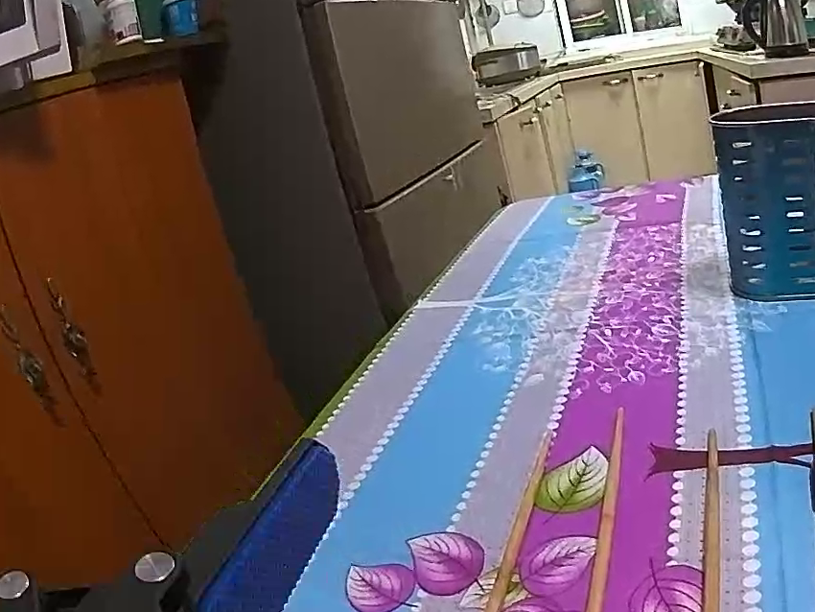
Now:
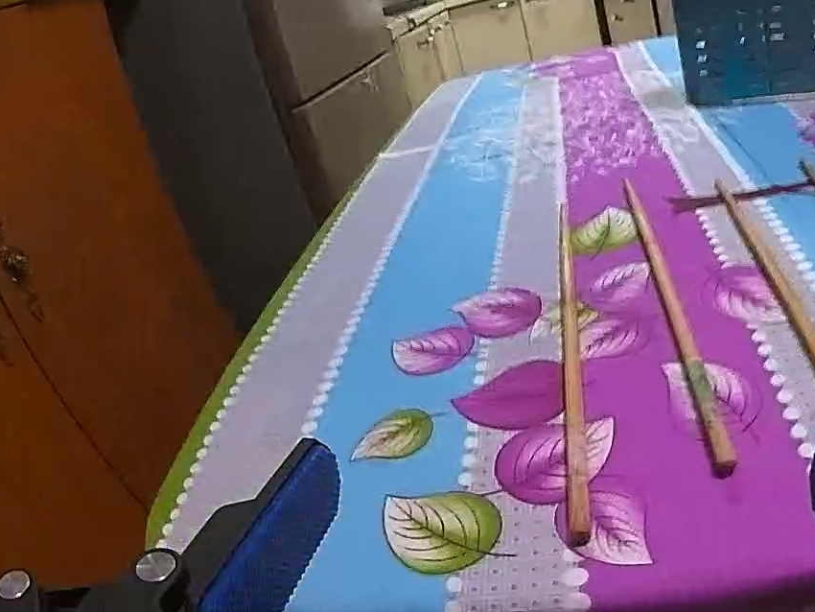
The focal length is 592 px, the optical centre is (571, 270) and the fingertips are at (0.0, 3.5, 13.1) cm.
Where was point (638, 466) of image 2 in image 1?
out of view
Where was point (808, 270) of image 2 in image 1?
[753, 589]
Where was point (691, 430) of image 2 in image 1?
out of view
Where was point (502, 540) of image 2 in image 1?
out of view
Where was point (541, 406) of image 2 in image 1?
out of view
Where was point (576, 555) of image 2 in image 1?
out of view
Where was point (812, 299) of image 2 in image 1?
out of view
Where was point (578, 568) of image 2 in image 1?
out of view
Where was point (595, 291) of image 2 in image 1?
[535, 564]
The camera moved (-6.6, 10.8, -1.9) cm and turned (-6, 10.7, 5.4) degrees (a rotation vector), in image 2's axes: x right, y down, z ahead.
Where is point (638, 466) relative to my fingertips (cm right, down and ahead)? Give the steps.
Match in image 1: out of view, so can't triangulate
Depth ≈ 19.2 cm
Right of the camera ≈ 2.3 cm
Down from the camera ≈ 6.6 cm
Offset = (right, down, depth) − fingertips = (2.3, 6.6, 19.2) − (0.0, 3.5, 13.1) = (2.3, 3.1, 6.1) cm
Between the fingers? no
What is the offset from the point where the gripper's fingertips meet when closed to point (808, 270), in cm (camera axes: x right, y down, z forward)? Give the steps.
Match in image 1: (753, 589)
Lens distortion: too large to triangulate
Depth ≈ 26.7 cm
Right of the camera ≈ 11.3 cm
Down from the camera ≈ 0.0 cm
Offset = (right, down, depth) − fingertips = (11.3, 0.0, 26.7) − (0.0, 3.5, 13.1) = (11.3, -3.5, 13.6) cm
Between the fingers? no
